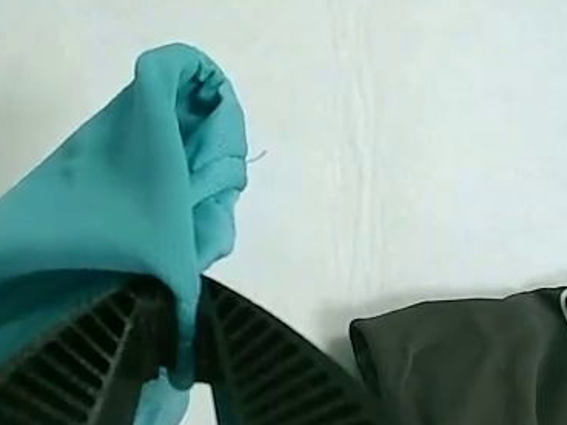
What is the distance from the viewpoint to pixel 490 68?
1.119ft

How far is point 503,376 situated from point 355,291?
2.57 inches

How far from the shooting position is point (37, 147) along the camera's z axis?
0.302m

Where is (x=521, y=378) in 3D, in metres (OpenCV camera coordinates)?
(0.086, 0.060, 0.265)

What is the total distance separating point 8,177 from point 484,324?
0.206 metres

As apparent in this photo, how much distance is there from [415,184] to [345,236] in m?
0.041

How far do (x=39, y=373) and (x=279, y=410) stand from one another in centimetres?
3.6

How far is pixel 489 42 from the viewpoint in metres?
0.346

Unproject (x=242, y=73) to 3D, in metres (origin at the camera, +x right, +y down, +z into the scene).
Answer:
(-0.019, -0.066, 0.326)

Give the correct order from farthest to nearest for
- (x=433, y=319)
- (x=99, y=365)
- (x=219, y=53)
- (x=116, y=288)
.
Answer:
(x=219, y=53)
(x=433, y=319)
(x=116, y=288)
(x=99, y=365)

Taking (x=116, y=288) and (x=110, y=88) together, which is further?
(x=110, y=88)

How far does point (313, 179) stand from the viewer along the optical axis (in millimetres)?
312

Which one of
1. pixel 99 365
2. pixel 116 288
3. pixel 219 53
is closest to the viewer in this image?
pixel 99 365

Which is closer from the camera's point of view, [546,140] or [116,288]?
[116,288]

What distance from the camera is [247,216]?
0.994ft

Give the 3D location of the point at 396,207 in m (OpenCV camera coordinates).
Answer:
(0.050, -0.002, 0.313)

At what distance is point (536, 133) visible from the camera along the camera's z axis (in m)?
0.332

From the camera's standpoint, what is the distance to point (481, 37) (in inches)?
13.63

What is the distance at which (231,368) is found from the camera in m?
0.109

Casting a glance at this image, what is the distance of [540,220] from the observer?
318 mm

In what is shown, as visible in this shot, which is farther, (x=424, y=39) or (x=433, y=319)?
(x=424, y=39)
